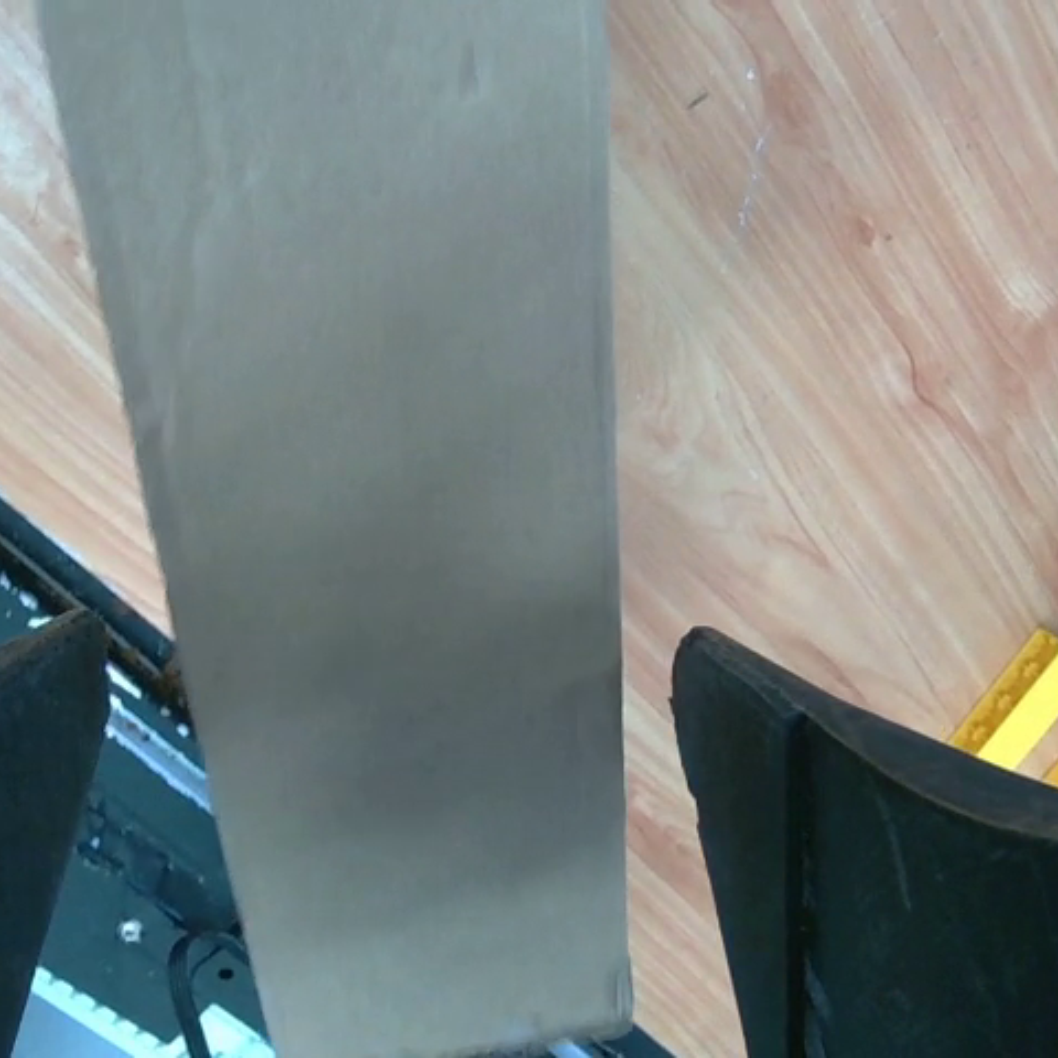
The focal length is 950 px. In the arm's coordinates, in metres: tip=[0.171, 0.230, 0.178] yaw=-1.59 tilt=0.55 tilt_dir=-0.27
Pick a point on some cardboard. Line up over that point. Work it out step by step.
Cardboard: pixel (340, 153)
Where the gripper would land: (387, 637)
Gap right in the image: about -0.005 m
Gap up in the image: about 0.071 m
Image right, in the arm's axes = (cos(yaw), sin(yaw)) = (cos(-1.59), sin(-1.59)) = (-0.019, -1.000)
Image up, in the arm's axes = (-sin(yaw), cos(yaw)) = (1.000, -0.019)
Move = gap right * image right + gap up * image up = -0.005 * (-0.019, -1.000) + 0.071 * (1.000, -0.019) = (0.071, 0.004) m
New position = tip + move = (0.171, 0.230) + (0.071, 0.004) = (0.242, 0.234) m
Distance to move = sqrt(0.071^2 + 0.004^2) = 0.071 m
Already lined up (within 0.02 m)? 0.071 >= 0.02, so no
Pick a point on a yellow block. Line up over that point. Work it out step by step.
Yellow block: pixel (1054, 726)
Where the gripper would land: (387, 637)
Gap right in the image: about 0.285 m
Gap up in the image: about -0.143 m
Image right, in the arm's axes = (cos(yaw), sin(yaw)) = (cos(-1.59), sin(-1.59)) = (-0.019, -1.000)
Image up, in the arm's axes = (-sin(yaw), cos(yaw)) = (1.000, -0.019)
Move = gap right * image right + gap up * image up = 0.285 * (-0.019, -1.000) + (-0.143) * (1.000, -0.019) = (-0.148, -0.282) m
New position = tip + move = (0.171, 0.230) + (-0.148, -0.282) = (0.023, -0.052) m
Distance to move = sqrt((-0.148)^2 + (-0.282)^2) = 0.318 m
Already lined up (within 0.02 m)? 0.318 >= 0.02, so no
